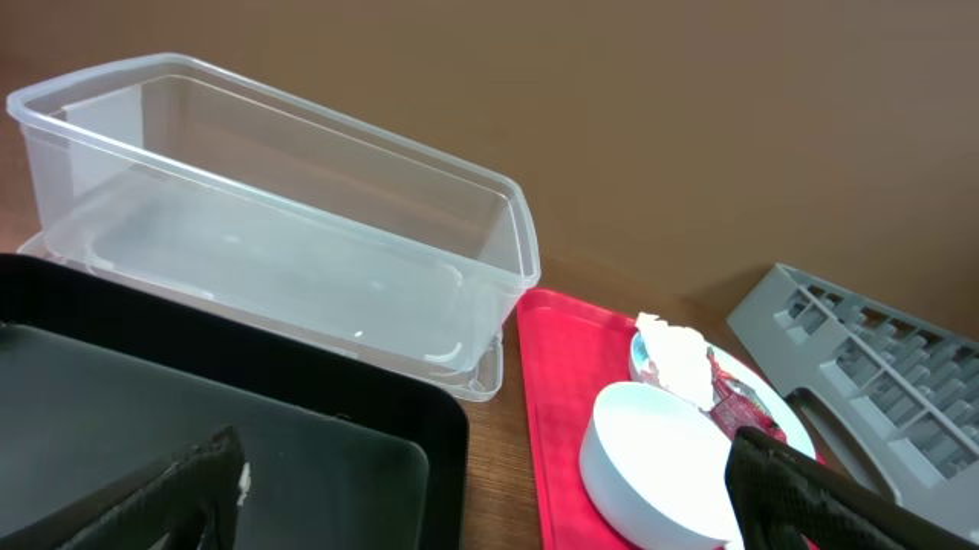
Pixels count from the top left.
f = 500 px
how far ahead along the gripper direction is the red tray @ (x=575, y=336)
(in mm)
About 335 millimetres

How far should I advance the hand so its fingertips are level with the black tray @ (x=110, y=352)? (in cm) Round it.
About 15 centimetres

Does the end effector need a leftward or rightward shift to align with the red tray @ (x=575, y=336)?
Right

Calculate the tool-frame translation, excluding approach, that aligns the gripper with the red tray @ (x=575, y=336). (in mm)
Right by 82 millimetres, then down by 191 millimetres

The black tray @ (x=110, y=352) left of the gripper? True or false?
True

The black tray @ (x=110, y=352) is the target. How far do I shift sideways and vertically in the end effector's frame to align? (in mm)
Left by 209 millimetres, then down by 84 millimetres

